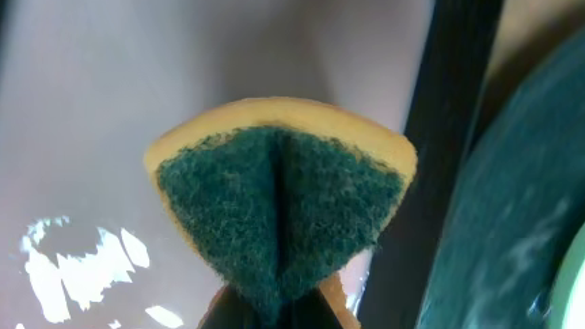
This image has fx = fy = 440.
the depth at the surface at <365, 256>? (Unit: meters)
0.205

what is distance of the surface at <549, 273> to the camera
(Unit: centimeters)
22.9

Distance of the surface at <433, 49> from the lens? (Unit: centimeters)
19.4

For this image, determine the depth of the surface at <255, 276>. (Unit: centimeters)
7.3

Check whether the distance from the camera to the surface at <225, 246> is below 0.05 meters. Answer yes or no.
No.

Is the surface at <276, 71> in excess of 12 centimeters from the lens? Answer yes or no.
Yes.

